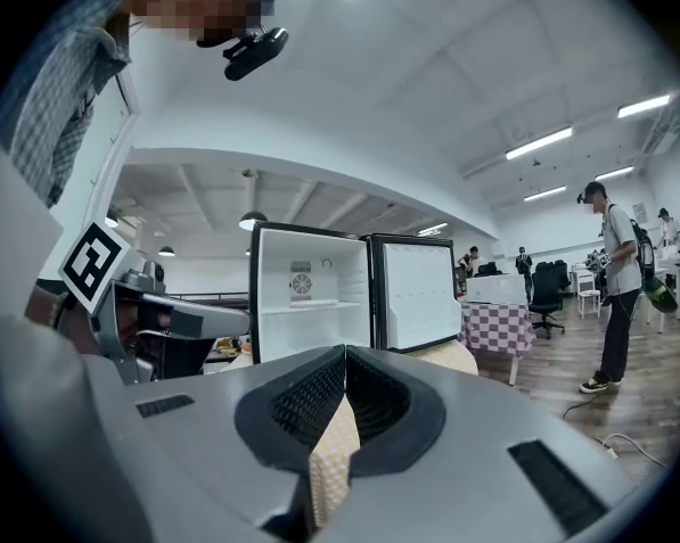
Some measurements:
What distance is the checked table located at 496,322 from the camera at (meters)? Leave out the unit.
1.143
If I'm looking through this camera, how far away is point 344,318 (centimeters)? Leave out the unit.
74.7
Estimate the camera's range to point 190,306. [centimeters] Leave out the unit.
11.5
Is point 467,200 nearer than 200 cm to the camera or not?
no
